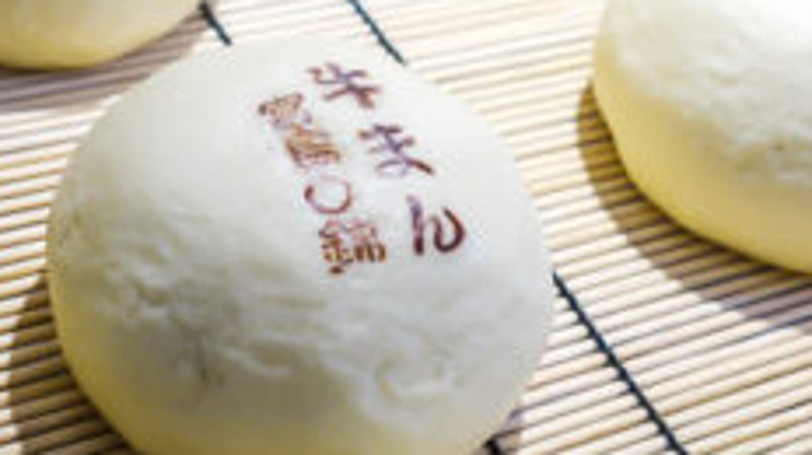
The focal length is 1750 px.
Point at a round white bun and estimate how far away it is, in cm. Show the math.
Pixel: (299, 274)
Edge pixels: (57, 201), (544, 348)
Span in the image = sqrt((544 - 57)**2 + (348 - 201)**2) = 509 px
Actual span ~ 9.8 cm
Distance = focal length * actual span / span in the image = 1750 * 9.8 / 509 = 33.7 cm
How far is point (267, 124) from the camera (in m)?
0.343
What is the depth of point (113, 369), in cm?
33.7
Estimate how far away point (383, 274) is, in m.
0.334
